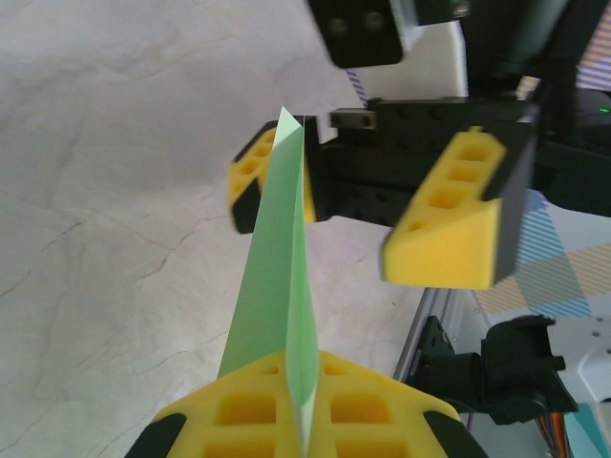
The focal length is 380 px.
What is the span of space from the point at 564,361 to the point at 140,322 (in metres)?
0.349

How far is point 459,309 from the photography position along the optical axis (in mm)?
608

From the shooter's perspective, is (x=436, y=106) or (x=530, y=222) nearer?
(x=436, y=106)

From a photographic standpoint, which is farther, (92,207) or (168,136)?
(168,136)

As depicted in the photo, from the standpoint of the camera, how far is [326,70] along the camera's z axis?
52.5 cm

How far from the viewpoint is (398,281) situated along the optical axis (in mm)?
123

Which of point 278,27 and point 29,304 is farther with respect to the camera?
point 278,27

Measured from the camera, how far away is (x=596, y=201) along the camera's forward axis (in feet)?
0.694

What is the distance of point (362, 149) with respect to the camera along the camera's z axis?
20.2cm

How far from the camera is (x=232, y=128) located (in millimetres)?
330

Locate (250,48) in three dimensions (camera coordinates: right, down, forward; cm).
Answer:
(-5.2, -19.2, 39.4)

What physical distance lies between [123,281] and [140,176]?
2.83 inches

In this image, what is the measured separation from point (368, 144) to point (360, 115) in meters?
0.016

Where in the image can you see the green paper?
[278, 277]

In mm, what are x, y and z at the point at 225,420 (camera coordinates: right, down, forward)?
(-13, 34, 67)

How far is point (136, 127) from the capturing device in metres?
0.254

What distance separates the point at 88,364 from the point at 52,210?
0.271 ft

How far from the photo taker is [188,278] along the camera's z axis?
0.249m
